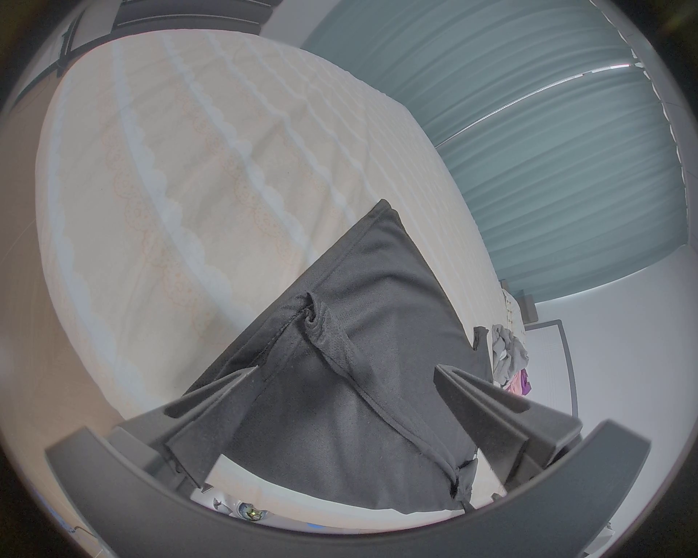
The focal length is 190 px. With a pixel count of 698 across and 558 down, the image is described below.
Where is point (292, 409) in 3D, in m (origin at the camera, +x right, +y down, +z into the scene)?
(-0.036, 0.086, 0.108)

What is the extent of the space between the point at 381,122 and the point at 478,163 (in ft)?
3.922

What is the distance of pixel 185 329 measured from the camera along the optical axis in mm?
86

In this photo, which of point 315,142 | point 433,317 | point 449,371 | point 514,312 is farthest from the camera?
point 514,312

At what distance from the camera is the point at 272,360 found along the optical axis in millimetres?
114

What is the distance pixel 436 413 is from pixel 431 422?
1.7 cm

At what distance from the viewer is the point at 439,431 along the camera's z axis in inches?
8.23

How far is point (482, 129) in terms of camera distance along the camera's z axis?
928mm

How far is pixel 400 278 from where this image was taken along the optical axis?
0.719 feet

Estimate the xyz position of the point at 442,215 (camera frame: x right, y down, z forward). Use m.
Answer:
(0.270, -0.181, 0.481)

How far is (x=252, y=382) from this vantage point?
0.082m

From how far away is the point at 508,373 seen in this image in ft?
1.549

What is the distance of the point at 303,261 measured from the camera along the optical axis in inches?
5.99

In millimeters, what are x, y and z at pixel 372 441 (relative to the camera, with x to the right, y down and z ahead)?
(23, 145, 137)

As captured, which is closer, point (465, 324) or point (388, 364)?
point (388, 364)

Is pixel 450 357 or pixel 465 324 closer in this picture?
pixel 450 357

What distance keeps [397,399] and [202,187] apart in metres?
0.253

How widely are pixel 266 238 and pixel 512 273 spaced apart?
2.064m

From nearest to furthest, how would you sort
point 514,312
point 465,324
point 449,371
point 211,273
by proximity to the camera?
point 449,371, point 211,273, point 465,324, point 514,312

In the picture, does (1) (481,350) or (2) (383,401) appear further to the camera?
(1) (481,350)

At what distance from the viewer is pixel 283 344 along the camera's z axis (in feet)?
0.401

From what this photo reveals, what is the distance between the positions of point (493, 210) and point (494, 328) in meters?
1.130

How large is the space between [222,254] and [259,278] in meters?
0.030
